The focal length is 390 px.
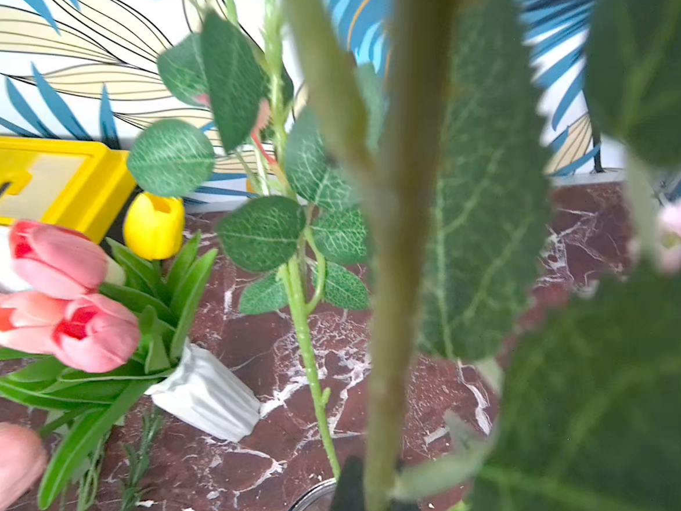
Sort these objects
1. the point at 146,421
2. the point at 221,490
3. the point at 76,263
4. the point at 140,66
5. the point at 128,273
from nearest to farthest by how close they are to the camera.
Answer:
the point at 76,263
the point at 128,273
the point at 221,490
the point at 146,421
the point at 140,66

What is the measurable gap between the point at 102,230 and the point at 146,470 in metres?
0.275

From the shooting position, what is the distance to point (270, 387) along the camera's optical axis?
1.676ft

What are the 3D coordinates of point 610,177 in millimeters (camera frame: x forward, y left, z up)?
(605, -444, 118)

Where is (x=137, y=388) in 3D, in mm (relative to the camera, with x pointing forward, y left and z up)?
(310, 151, -93)

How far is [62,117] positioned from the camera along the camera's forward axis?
1.979 ft

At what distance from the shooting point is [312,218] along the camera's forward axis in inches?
6.84

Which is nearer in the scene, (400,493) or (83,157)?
(400,493)

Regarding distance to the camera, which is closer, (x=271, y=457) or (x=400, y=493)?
(x=400, y=493)

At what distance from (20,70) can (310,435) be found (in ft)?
1.906

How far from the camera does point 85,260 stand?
0.220m

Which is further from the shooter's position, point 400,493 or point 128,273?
point 128,273

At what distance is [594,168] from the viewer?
0.622 metres

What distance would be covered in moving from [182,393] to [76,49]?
0.440 m

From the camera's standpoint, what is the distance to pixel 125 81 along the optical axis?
555mm

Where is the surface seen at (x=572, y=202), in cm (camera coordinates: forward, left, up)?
(59.0, -36.9, 7.8)

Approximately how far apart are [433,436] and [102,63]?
0.605 meters

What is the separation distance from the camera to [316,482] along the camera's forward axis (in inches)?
17.49

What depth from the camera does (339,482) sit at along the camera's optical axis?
8.4 centimetres

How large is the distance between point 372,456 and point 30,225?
210mm

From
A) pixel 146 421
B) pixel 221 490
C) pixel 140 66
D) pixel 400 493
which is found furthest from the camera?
pixel 140 66

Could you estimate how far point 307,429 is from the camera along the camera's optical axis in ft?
1.560

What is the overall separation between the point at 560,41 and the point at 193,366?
0.553 meters
